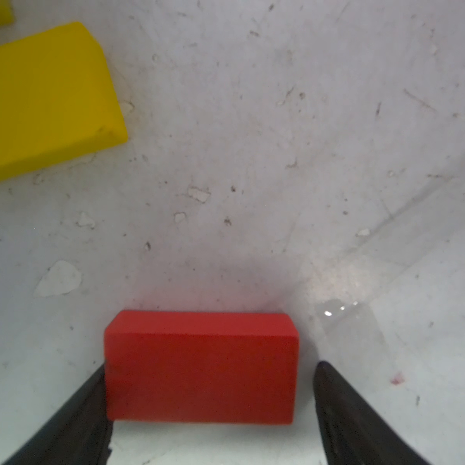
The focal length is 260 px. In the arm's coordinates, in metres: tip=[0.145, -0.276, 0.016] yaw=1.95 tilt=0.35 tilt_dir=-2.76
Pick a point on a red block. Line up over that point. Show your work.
Red block: at (200, 369)
Where the gripper would land: (216, 380)
Gap right in the picture ~ -0.004 m
Gap up in the picture ~ 0.011 m
Picture right, in the arm's axes = (cos(yaw), sin(yaw)) = (cos(1.95), sin(1.95)) = (-0.370, 0.929)
Picture up, in the arm's axes = (-sin(yaw), cos(yaw)) = (-0.929, -0.370)
Move = gap right * picture right + gap up * picture up = -0.004 * (-0.370, 0.929) + 0.011 * (-0.929, -0.370) = (-0.009, -0.008) m
Target = tip + move = (0.145, -0.276) + (-0.009, -0.008) = (0.136, -0.284) m
Length of the move = sqrt((-0.009)**2 + (-0.008)**2) = 0.012 m
Lined up before moving (within 0.02 m)? 0.012 < 0.02, so yes
